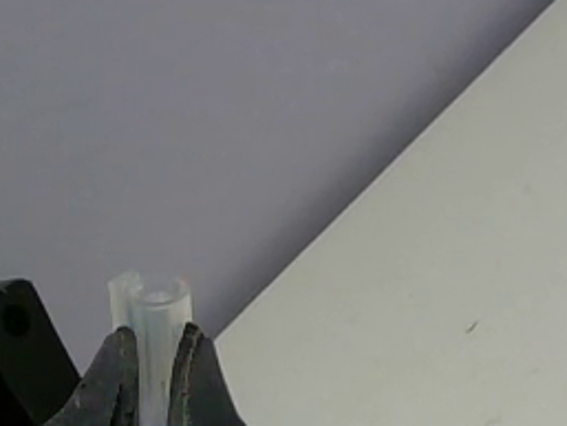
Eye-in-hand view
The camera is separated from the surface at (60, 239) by 0.730 metres.
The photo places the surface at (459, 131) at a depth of 0.762 metres.
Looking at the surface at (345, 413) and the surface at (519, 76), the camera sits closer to the surface at (345, 413).
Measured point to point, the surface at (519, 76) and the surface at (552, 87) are 0.044 metres apart.
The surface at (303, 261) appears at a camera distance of 0.784 metres.
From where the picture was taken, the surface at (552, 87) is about 0.720 metres away.
